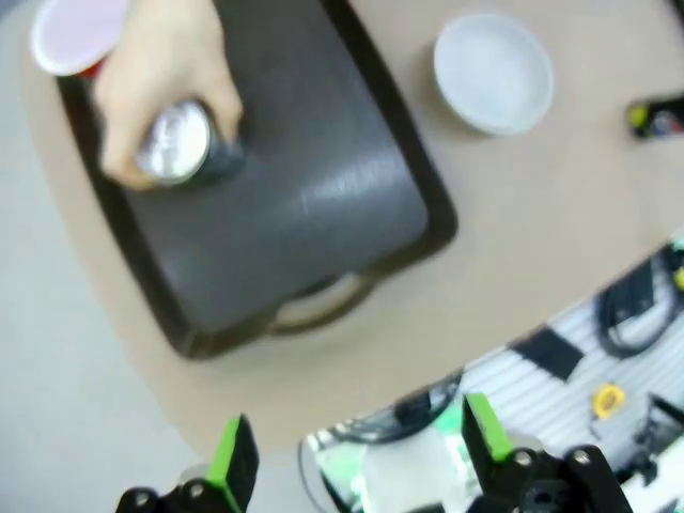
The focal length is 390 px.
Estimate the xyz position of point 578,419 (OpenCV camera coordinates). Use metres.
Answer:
(0.417, 0.263, 0.531)

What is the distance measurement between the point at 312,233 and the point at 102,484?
4.956 ft

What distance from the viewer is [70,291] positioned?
3.397ft

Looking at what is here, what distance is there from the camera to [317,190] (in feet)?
1.08

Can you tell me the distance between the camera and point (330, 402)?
1.232 feet

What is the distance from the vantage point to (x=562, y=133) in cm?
31.5

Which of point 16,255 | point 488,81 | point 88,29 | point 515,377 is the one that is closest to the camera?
point 88,29

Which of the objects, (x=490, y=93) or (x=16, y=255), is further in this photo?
(x=16, y=255)

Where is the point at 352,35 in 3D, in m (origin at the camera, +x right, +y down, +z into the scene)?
(0.016, -0.196, 0.293)

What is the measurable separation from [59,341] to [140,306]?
3.408 ft

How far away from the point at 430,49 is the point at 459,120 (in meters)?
0.07

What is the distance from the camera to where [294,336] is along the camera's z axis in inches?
13.70

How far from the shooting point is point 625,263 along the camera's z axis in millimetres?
331

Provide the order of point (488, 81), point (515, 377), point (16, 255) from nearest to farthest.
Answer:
point (488, 81), point (515, 377), point (16, 255)

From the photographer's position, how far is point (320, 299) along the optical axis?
343mm

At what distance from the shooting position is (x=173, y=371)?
36.1 centimetres

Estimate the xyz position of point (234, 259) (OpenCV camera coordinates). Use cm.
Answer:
(-8.9, -0.5, 34.0)

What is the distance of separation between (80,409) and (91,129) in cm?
121.3

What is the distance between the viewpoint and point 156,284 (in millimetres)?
340

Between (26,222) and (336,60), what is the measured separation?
1.21 meters

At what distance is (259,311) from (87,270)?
0.18m

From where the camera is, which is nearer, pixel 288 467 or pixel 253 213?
pixel 253 213

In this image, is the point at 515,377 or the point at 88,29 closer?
the point at 88,29
